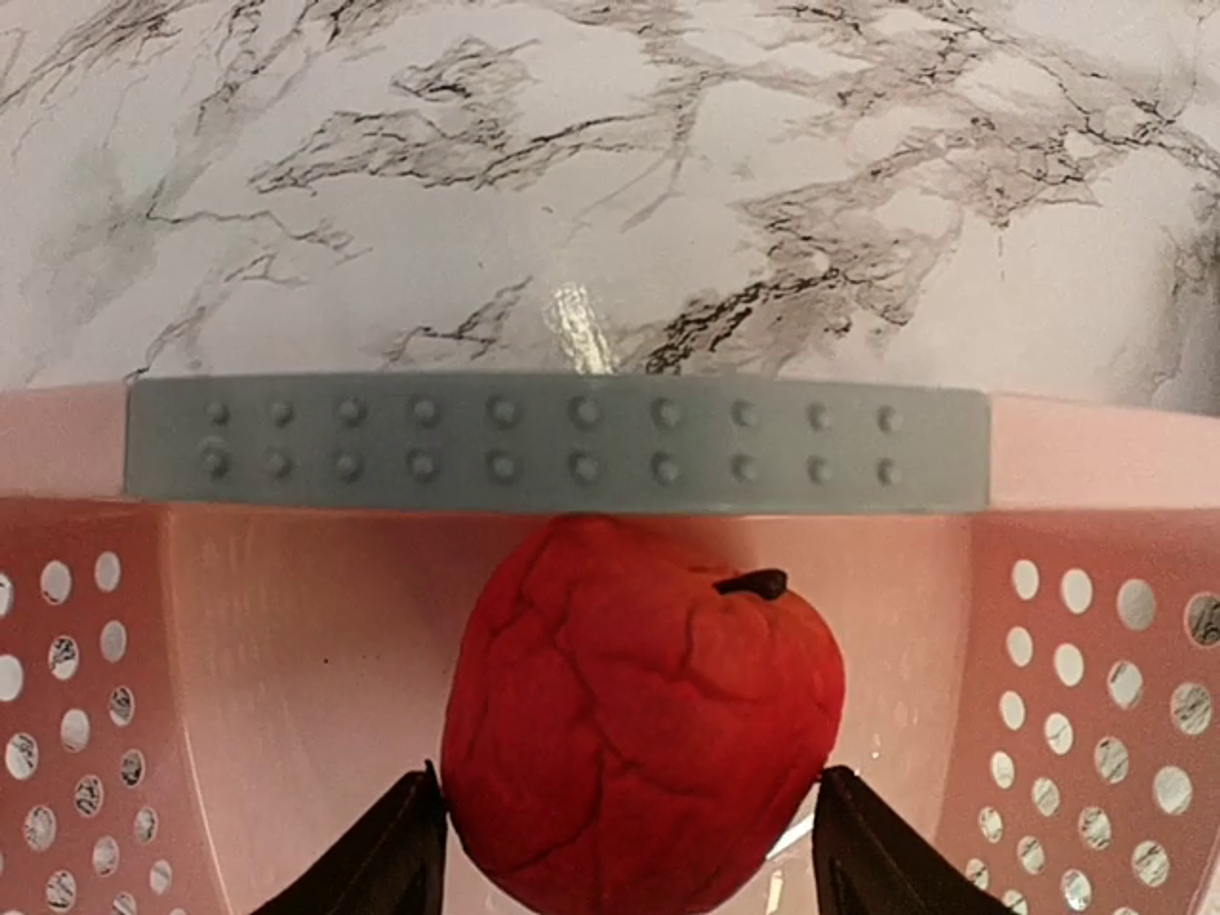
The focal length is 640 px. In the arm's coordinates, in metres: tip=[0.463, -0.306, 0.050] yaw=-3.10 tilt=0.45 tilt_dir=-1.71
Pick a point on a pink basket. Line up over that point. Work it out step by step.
Pink basket: pixel (225, 675)
Where the gripper would land: (628, 805)
Error right in the picture: about -0.090 m
Error up in the picture: about 0.008 m
Picture right, in the arm's axes = (cos(yaw), sin(yaw)) = (cos(-3.10), sin(-3.10)) = (-0.999, -0.042)
Picture up, in the arm's axes = (-sin(yaw), cos(yaw)) = (0.042, -0.999)
Move = error right * picture right + error up * picture up = -0.090 * (-0.999, -0.042) + 0.008 * (0.042, -0.999) = (0.090, -0.004) m
Target = tip + move = (0.463, -0.306) + (0.090, -0.004) = (0.553, -0.310) m
Length of the move = sqrt(0.090^2 + (-0.004)^2) = 0.090 m
Lined up already (within 0.02 m)? 0.090 >= 0.02, so no
